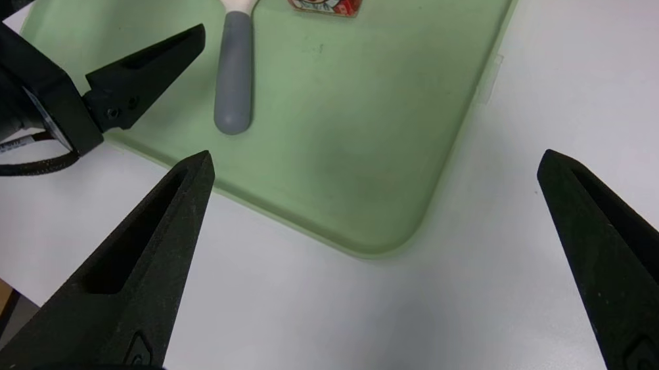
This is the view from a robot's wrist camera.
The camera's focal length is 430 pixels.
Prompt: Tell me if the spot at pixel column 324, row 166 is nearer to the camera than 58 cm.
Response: Yes

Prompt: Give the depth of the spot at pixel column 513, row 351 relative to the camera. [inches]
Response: 8.7 in

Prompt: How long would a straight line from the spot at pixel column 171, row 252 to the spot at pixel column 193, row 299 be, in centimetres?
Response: 21.4 cm

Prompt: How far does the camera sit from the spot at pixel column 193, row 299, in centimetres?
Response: 28.8 cm

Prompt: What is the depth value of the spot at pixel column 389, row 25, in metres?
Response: 0.269 m

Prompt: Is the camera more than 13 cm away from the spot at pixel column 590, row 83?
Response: Yes

